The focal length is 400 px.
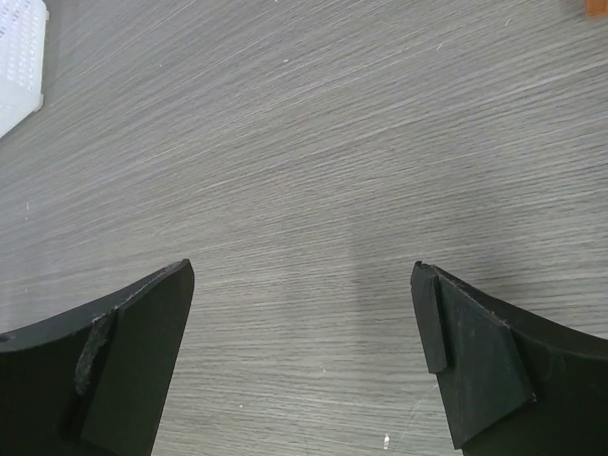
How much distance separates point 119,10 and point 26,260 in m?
0.340

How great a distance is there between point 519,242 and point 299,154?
0.159 meters

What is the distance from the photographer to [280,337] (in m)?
0.274

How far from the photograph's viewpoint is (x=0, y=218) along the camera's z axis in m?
0.582

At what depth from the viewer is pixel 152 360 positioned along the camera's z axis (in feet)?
0.378

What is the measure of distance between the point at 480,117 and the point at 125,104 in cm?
38.1

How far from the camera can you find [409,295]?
229 mm

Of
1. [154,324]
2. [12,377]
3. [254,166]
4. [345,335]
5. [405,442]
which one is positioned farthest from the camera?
[254,166]

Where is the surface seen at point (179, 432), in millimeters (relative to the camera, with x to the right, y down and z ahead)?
(-98, 161, 311)

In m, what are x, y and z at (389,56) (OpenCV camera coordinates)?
(0.058, -0.116, 0.264)

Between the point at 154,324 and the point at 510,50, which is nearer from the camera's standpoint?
the point at 154,324

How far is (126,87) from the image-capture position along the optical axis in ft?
1.468

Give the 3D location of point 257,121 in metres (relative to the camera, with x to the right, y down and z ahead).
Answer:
(-0.038, -0.087, 0.322)

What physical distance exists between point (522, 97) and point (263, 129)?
7.30 inches

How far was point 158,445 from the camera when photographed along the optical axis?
321 mm

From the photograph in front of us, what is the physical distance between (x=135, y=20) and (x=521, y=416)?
536mm

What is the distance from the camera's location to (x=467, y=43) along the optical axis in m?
0.235

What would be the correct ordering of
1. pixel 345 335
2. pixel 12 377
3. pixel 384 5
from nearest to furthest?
pixel 12 377, pixel 345 335, pixel 384 5

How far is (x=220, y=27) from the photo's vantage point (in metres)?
0.371

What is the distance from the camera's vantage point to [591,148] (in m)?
0.191

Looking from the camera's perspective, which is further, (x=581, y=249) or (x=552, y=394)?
(x=581, y=249)

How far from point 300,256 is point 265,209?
5.0 centimetres

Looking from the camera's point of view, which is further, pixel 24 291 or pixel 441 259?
pixel 24 291
